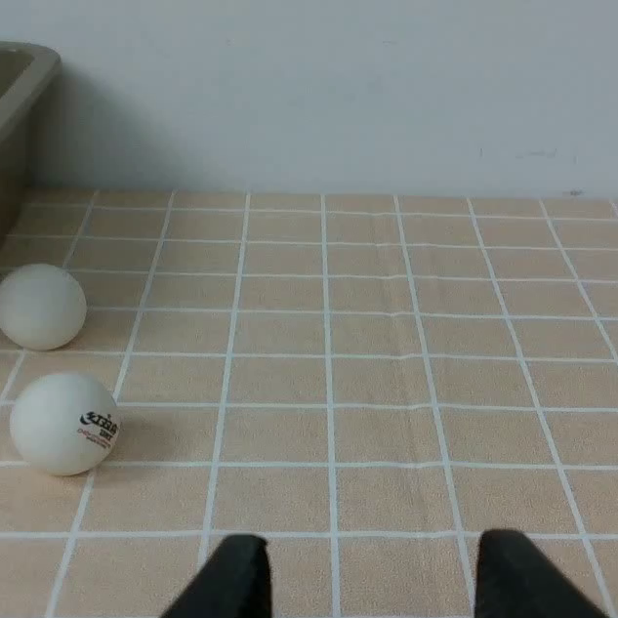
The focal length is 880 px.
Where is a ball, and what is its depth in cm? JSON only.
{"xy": [39, 296], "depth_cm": 40.1}
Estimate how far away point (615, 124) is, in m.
0.570
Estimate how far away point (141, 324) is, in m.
0.445
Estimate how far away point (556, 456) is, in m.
0.376
